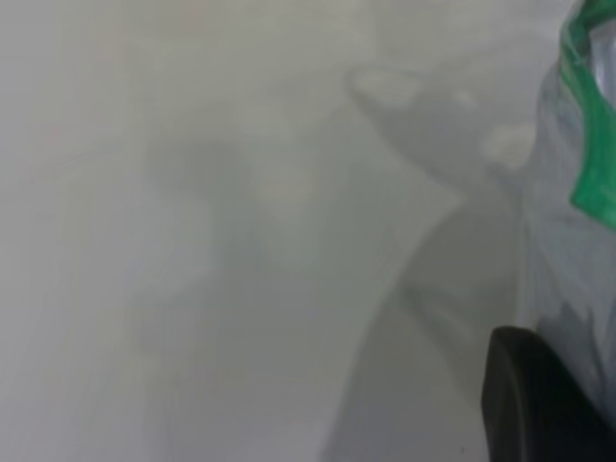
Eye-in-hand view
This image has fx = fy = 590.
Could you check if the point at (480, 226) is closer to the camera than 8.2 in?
no
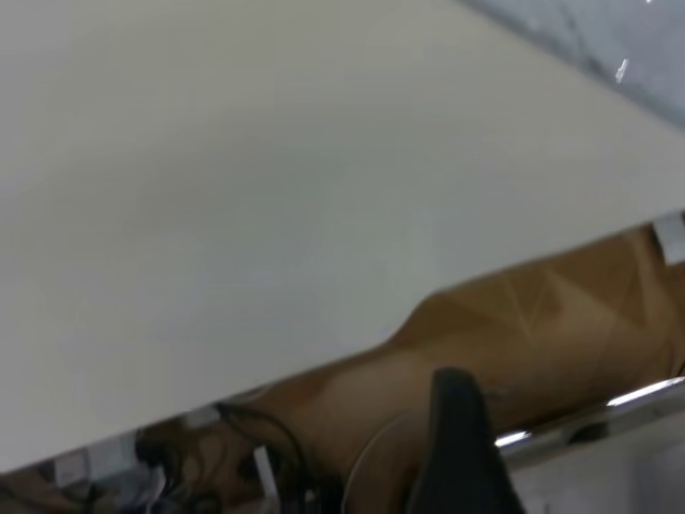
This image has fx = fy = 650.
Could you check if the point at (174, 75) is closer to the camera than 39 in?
yes
